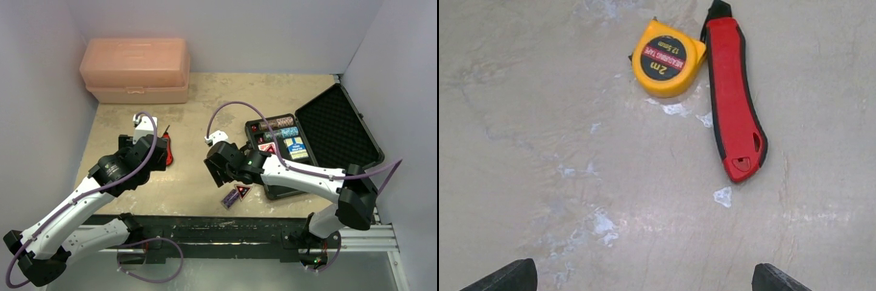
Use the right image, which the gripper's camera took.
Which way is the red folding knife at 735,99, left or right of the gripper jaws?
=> right
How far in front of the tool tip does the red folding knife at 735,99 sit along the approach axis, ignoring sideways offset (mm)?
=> 210 mm
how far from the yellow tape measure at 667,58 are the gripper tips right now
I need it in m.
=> 0.253 m
